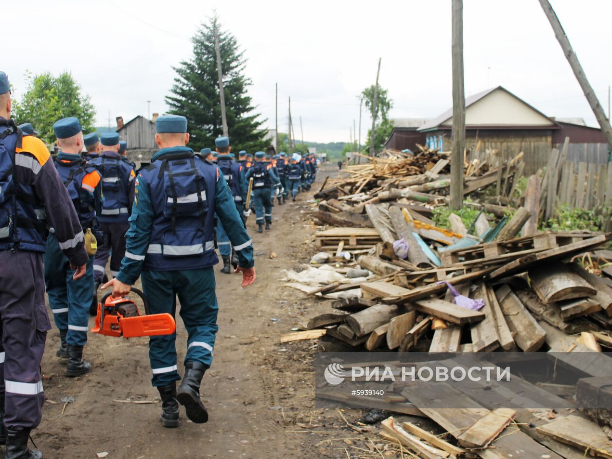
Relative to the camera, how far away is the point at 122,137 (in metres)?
51.3

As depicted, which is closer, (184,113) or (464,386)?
(464,386)

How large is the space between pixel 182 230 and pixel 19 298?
1.17 metres

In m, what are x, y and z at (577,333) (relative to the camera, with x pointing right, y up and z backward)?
(2.40, -0.92, -4.98)

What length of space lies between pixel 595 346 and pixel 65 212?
4.28m

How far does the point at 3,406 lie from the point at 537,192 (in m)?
8.86

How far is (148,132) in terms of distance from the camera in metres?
51.8

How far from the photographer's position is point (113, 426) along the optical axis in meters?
4.23

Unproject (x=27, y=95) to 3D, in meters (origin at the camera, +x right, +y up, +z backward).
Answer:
(-11.42, 5.52, -23.49)

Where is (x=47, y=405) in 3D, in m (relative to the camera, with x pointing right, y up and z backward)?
(-2.08, -1.42, -4.61)

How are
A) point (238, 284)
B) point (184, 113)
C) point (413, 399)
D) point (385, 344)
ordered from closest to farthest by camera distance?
point (413, 399) < point (385, 344) < point (238, 284) < point (184, 113)

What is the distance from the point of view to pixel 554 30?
1111 cm

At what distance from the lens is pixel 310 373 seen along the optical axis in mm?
5406

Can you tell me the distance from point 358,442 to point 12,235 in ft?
8.74

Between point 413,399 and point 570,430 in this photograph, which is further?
point 413,399

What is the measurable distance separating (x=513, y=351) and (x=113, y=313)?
338 cm

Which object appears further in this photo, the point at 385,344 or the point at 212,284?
the point at 385,344

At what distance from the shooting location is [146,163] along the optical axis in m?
4.36

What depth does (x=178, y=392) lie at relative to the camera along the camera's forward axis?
3835mm

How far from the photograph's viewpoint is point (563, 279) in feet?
17.0

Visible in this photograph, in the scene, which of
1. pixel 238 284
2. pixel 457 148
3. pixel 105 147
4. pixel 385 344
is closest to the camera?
pixel 385 344

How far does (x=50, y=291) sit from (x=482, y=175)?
1344 cm

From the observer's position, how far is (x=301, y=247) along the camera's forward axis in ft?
42.8
